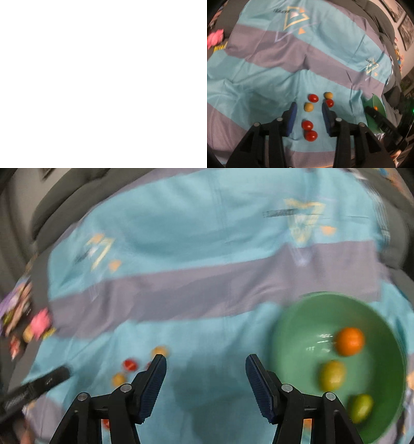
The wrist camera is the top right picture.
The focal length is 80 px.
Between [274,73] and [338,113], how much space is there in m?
0.25

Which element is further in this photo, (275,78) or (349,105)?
(349,105)

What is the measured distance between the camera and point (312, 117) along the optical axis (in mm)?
205

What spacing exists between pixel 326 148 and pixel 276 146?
175 millimetres

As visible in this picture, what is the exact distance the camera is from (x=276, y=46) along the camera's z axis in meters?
0.25

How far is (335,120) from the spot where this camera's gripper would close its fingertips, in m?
0.06

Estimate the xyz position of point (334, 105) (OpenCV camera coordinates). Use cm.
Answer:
(8.1, 7.3, 25.8)

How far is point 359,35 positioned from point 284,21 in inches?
14.44

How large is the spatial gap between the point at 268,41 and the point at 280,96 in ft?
0.73

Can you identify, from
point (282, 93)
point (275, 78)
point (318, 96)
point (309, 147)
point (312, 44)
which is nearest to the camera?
point (309, 147)

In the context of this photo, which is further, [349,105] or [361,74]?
[361,74]

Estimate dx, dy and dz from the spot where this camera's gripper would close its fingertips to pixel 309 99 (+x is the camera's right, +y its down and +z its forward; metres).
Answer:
(-0.003, 0.009, 0.096)

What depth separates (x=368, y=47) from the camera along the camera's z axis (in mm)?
340

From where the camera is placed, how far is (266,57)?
0.24 metres

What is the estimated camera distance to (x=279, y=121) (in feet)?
0.24

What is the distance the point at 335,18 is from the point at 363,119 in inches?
17.62

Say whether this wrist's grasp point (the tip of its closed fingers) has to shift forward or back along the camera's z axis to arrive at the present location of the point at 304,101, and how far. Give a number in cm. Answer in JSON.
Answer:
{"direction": "forward", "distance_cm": 8.7}

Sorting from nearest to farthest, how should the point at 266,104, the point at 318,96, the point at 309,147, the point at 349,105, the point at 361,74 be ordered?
the point at 309,147 < the point at 266,104 < the point at 318,96 < the point at 349,105 < the point at 361,74

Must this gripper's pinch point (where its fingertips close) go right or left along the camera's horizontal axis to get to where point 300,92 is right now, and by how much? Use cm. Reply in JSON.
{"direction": "left", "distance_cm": 2.7}

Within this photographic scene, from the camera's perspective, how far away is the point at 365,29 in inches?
11.22

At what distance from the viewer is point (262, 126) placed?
6.4cm

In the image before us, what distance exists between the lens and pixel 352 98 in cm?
30.6

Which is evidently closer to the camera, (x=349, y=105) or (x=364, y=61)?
(x=349, y=105)

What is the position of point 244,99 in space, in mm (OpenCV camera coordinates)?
(-175, 40, 155)

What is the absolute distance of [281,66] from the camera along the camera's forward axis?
268mm

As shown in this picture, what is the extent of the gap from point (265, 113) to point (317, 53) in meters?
0.32

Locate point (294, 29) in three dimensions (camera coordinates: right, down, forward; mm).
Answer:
(-63, -219, 256)
